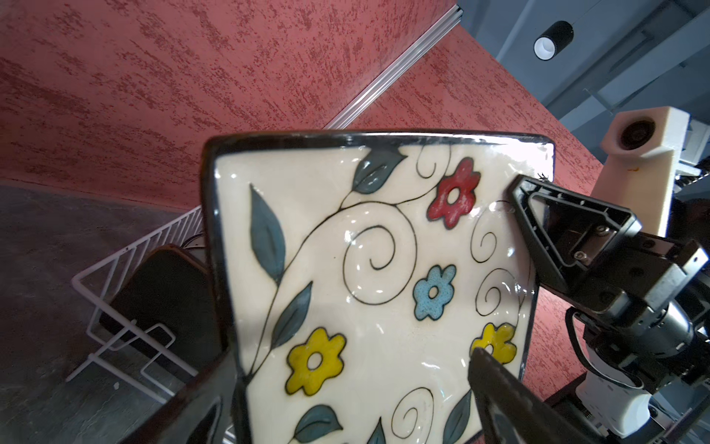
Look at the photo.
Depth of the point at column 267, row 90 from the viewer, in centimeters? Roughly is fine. Somewhere near 52 centimeters.
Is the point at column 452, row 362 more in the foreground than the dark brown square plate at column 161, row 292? Yes
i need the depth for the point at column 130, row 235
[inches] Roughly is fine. About 17 inches from the camera.
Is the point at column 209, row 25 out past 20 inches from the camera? No
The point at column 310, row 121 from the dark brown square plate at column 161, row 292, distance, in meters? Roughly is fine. Straight line: 0.60 meters.
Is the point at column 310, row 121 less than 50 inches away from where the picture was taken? Yes
